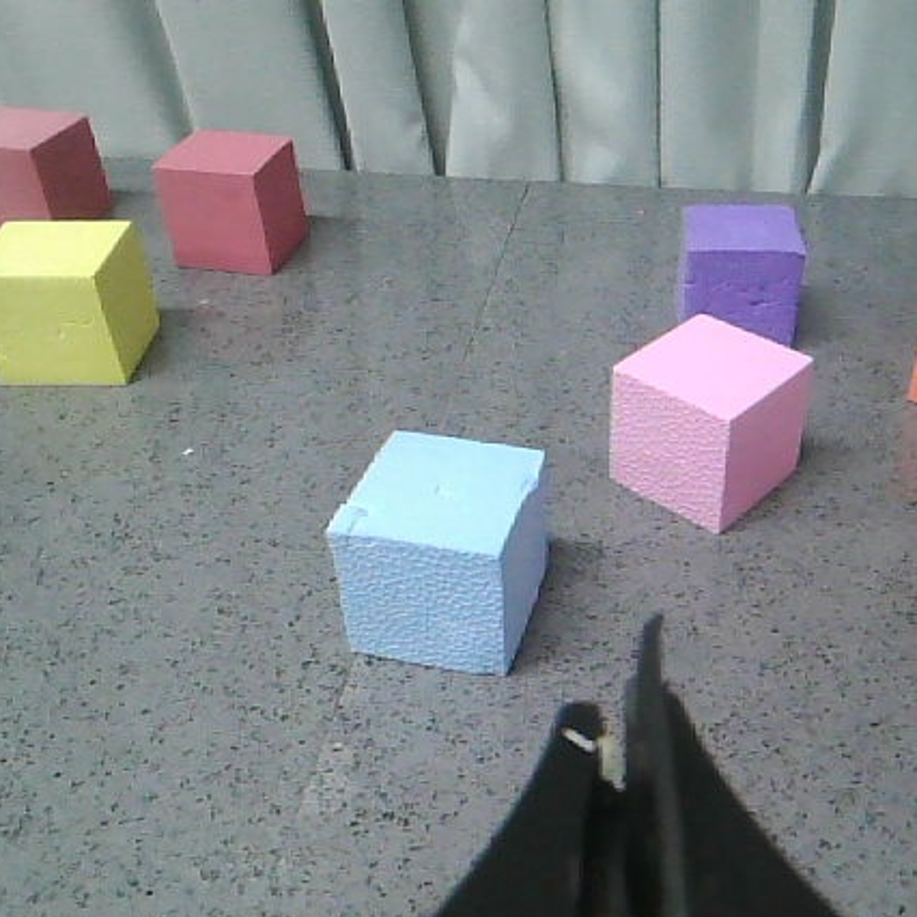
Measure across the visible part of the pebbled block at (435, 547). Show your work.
Physical size: about 8.3 cm
Endpoints: (419, 662), (452, 437)
Size in pixels = sqrt((452 - 419)^2 + (662 - 437)^2) = 227 px
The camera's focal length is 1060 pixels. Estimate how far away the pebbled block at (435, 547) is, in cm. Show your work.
Depth = focal length * physical size / size in pixels = 1060 * 8.3 / 227 = 38.8 cm
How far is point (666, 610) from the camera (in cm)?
40.9
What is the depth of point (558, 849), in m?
0.08
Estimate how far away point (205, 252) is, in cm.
61.9
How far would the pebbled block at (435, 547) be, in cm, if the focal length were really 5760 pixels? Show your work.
Depth = focal length * physical size / size in pixels = 5760 * 8.3 / 227 = 210.6 cm
